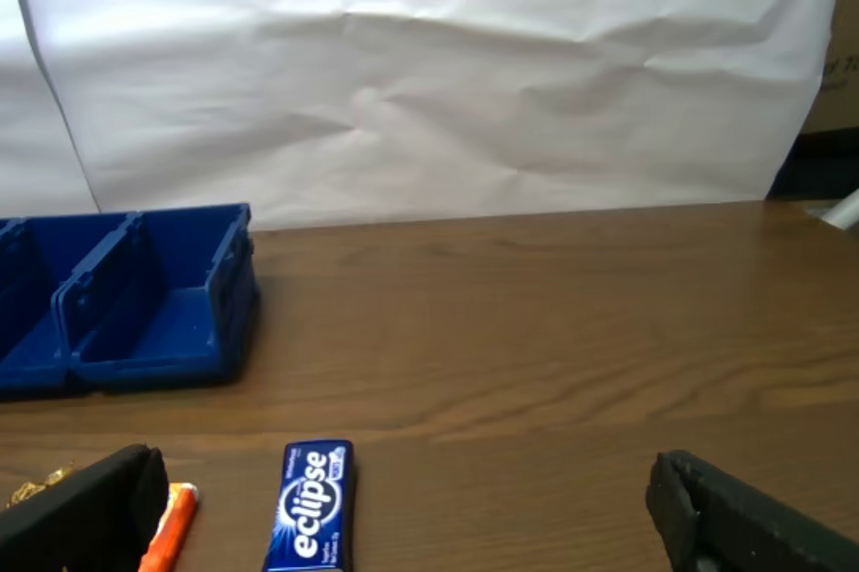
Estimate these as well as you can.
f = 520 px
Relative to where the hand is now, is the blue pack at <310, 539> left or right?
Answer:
Looks like left.
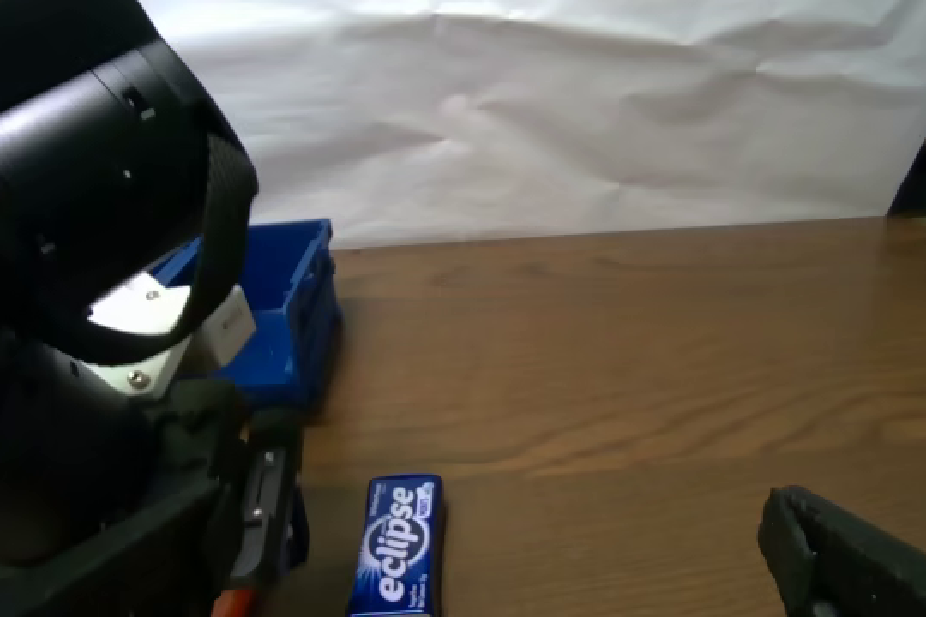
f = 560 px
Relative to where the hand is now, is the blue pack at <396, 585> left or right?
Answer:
Looks like left.
